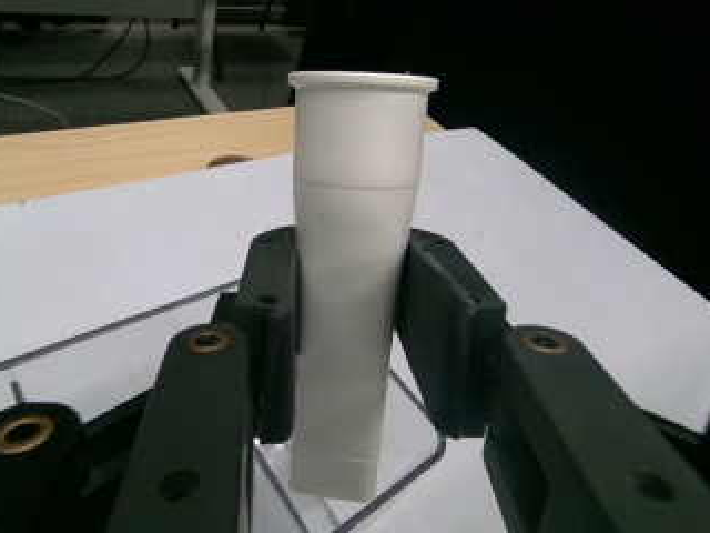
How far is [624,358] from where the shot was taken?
12.16 inches

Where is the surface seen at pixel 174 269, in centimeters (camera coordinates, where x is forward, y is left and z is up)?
(25.0, 9.7, -0.2)

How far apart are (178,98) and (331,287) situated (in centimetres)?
163.9

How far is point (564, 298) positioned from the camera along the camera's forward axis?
33.4cm

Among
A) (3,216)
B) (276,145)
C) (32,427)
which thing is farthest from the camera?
(276,145)

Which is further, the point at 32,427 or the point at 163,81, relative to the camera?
the point at 163,81

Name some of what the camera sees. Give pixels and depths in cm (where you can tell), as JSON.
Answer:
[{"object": "white sheet", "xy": [12, 289], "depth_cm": 21.3}, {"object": "clear box", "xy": [400, 471]}]

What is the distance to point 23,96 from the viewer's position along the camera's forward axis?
4.257 feet

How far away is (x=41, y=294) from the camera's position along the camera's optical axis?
0.216 m

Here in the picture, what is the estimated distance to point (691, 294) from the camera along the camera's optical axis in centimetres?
38.5

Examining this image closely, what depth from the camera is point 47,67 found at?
143.5cm

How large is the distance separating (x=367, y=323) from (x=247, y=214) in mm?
214

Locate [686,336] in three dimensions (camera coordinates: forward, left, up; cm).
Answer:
(34.5, -22.4, -4.8)

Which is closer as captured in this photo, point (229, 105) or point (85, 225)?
point (85, 225)

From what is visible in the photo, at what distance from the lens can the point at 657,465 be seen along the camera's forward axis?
54mm

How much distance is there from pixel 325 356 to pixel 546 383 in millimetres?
49

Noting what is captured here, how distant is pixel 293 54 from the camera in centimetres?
209.3

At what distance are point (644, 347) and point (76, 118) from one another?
146.2cm
